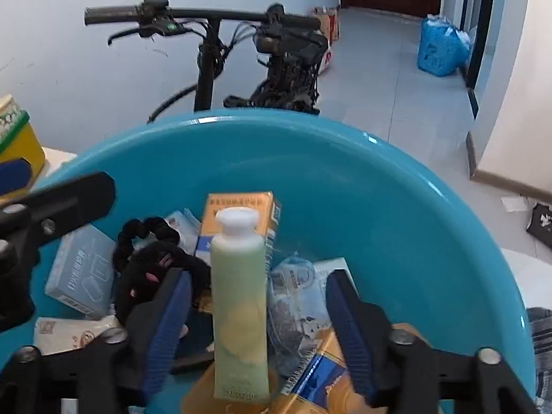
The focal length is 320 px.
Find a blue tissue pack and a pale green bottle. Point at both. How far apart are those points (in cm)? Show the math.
Blue tissue pack: pixel (81, 276), depth ≈ 19.5 cm
Pale green bottle: pixel (237, 248), depth ≈ 14.4 cm
Offset in the image plane ≈ 12.0 cm
Depth offset = 19.5 − 14.4 = 5.1 cm
Total distance = √(offset in the image plane² + depth offset²) = √(12.0² + 5.1²) = 13.0 cm
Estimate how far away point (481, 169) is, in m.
1.175
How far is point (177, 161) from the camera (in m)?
0.244
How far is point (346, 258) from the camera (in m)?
0.214
